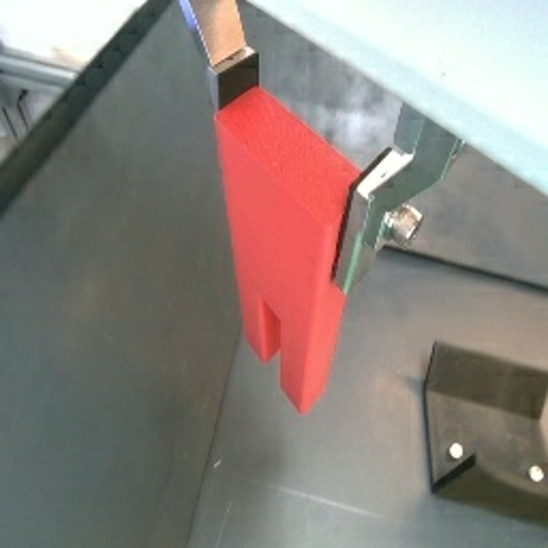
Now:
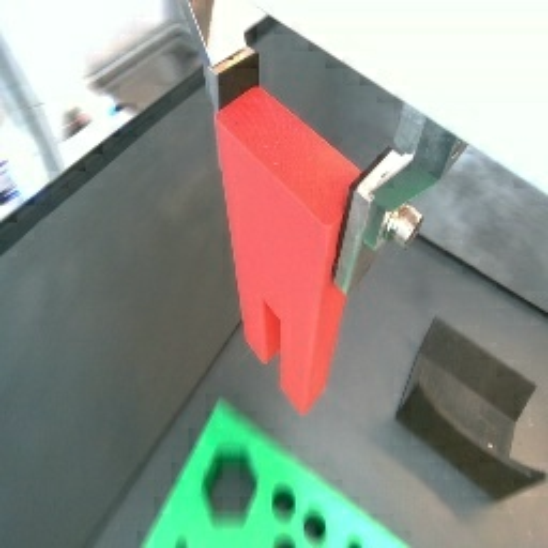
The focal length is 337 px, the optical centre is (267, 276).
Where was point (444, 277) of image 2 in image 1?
[412, 282]
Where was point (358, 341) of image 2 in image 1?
[358, 412]
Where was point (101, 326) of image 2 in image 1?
out of view
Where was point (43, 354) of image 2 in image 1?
out of view
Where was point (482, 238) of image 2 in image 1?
[439, 225]
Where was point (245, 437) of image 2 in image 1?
out of view
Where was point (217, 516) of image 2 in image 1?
out of view
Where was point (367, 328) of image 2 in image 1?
[361, 389]
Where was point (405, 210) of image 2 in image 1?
on the gripper
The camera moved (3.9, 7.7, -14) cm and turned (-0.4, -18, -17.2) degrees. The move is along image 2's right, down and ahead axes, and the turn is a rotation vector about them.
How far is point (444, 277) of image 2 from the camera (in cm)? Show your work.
Match in image 1: (412, 282)
Lens distortion: small
Without the rotation = (412, 282) rotated by (0.4, 18, 17.2) degrees = (550, 351)
Shift in x = 550 − 444 = 106 px
Pixels from centre = 550 − 267 = 283 px
Depth = (focal length × move right − pixels from centre × move ahead) ÷ shift = (337 × 3.9 − 283 × (-14)) ÷ 106 = (1314.3 − (-3962)) ÷ 106 = 5276.3 ÷ 106 = 49.8 cm
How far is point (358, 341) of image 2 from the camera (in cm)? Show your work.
Match in image 1: (358, 412)
Lens distortion: small, but non-square pixels can throw off triangulation
Depth by eye ≈ 44.4 cm
